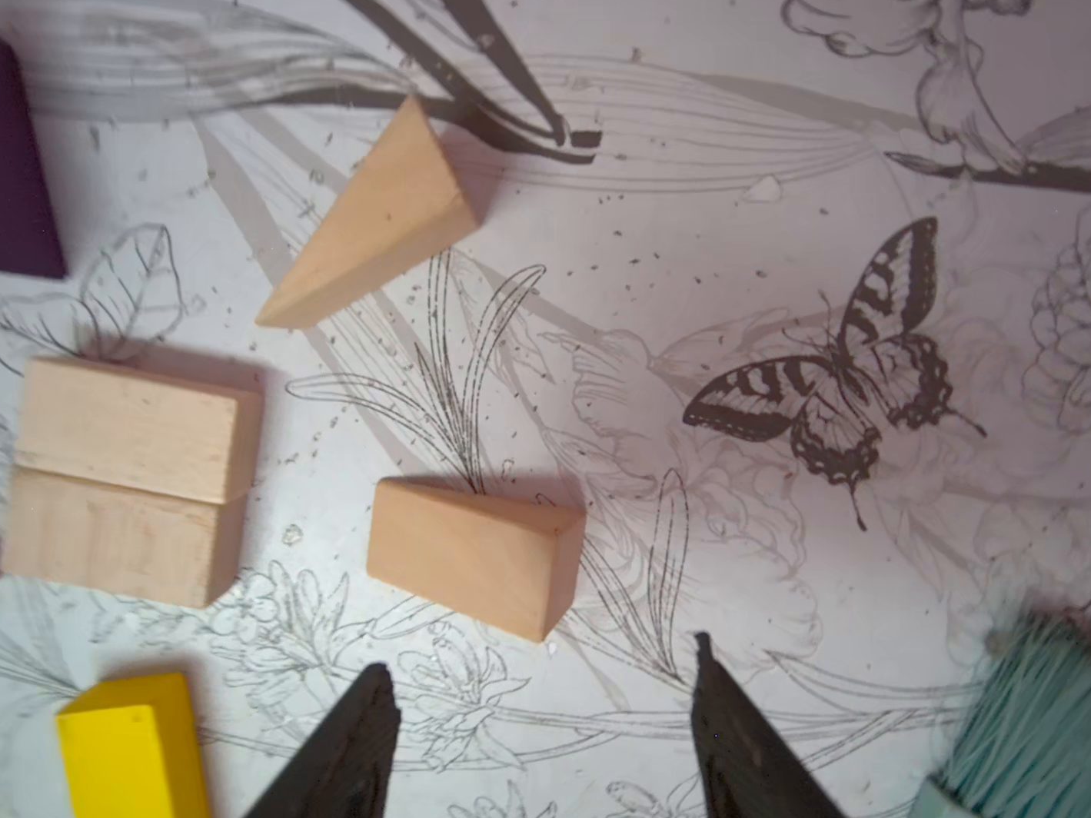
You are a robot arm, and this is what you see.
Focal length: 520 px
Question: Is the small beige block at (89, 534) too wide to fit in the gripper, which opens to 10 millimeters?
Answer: yes

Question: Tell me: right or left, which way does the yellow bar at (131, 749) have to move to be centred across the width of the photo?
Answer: right

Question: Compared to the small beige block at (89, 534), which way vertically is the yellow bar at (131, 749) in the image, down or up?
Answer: down

